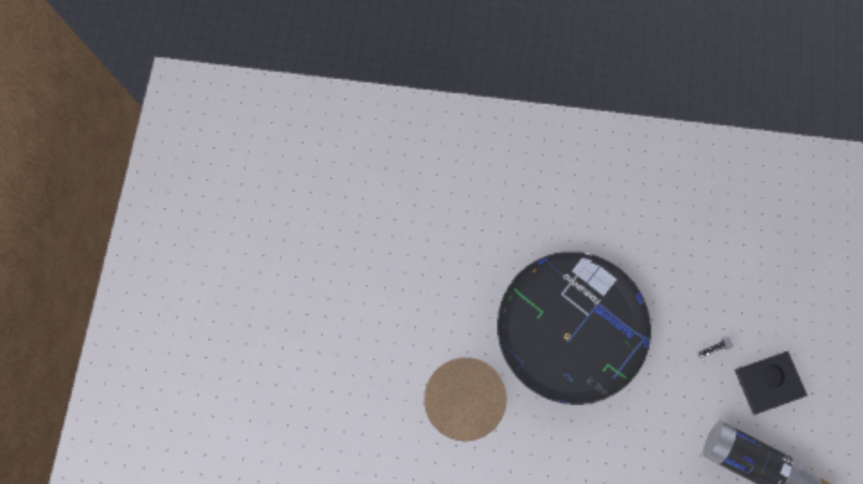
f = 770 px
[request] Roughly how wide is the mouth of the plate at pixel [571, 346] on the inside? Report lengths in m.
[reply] 0.16
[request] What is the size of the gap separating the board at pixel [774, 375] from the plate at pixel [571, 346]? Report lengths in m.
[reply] 0.10
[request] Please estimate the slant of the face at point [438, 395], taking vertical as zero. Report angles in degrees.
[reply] 90
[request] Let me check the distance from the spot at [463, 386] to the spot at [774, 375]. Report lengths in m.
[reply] 0.34
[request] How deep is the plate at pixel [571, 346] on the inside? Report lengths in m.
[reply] 0.02
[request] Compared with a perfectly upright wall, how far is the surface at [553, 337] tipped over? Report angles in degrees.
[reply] 90
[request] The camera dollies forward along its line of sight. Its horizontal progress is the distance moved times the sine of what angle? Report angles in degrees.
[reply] 16
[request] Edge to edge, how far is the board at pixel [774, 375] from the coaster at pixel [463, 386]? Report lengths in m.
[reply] 0.25
